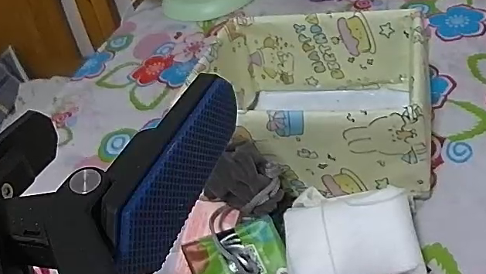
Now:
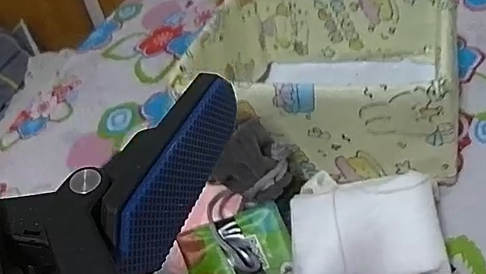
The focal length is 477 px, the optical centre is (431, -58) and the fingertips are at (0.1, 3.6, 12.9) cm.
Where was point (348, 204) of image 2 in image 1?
[335, 215]
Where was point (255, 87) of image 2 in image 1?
[248, 114]
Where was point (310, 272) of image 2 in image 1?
out of view
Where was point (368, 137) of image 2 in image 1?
[350, 156]
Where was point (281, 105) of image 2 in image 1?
[274, 129]
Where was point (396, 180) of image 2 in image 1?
[377, 194]
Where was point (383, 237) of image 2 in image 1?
[367, 243]
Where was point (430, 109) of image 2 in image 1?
[405, 131]
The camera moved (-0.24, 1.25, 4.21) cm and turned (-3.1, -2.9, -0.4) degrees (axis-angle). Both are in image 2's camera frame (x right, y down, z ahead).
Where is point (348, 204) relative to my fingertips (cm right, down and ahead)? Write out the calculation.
In image 1: (335, 215)
Lens distortion: too large to triangulate
Depth by eye: about 24.1 cm
Right of the camera: about -4.7 cm
Down from the camera: about 15.0 cm
From the fingertips = (right, down, depth) - fingertips = (-4.7, 15.0, 24.1) - (0.1, 3.6, 12.9) = (-4.8, 11.4, 11.2) cm
Between the fingers? no
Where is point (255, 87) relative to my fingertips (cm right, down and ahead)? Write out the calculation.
In image 1: (248, 114)
Lens distortion: too large to triangulate
Depth by eye: about 27.2 cm
Right of the camera: about -10.9 cm
Down from the camera: about 9.0 cm
From the fingertips = (right, down, depth) - fingertips = (-10.9, 9.0, 27.2) - (0.1, 3.6, 12.9) = (-11.0, 5.4, 14.3) cm
Between the fingers? no
